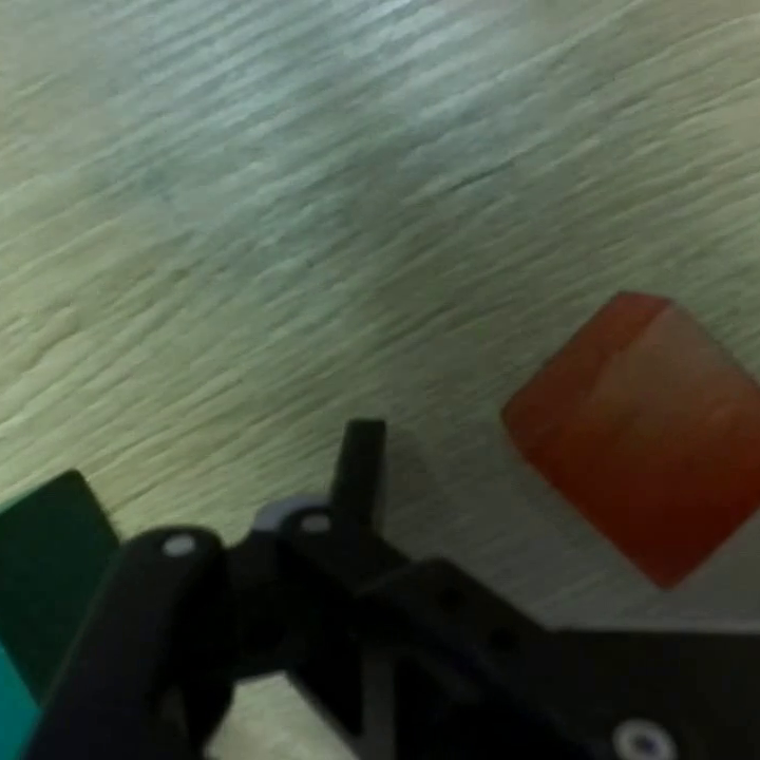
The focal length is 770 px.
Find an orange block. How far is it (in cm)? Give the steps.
Location: (649, 429)
Opposite edges: (566, 345), (743, 522)
Apparent size = √((743 - 566)² + (522 - 345)²) = 250 px
Actual size ≈ 4.9 cm
Depth = focal length · actual size / apparent size = 770 · 4.9 / 250 = 15.1 cm
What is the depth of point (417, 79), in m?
0.165
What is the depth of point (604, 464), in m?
0.141
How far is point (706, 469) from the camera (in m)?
0.140
